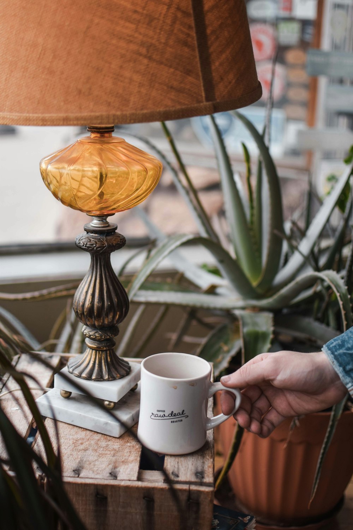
Operator: How far from the fluted glass globe at (100, 175) is the carved lamp pedestal at (99, 291) in inches? Round it. Format: JSON
Robot: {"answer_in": 6}
Operator: Which one is deeper in the image, the carved lamp pedestal at (99, 291) or the green plant leaf at (271, 208)? Format: JSON
Robot: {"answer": "green plant leaf"}
Operator: Which object is longer along its longest side, the fluted glass globe at (100, 175) or the ornate metal lamp base at (99, 305)? Format: JSON
Robot: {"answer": "ornate metal lamp base"}
Operator: Roughly how long would you say the carved lamp pedestal at (99, 291) is in inches? Round it. Format: JSON
Robot: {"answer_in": 14}
Operator: what is distance of the ornate metal lamp base at (99, 305) to the camera
I need it in inches. Round it. Format: JSON
Robot: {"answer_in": 38}
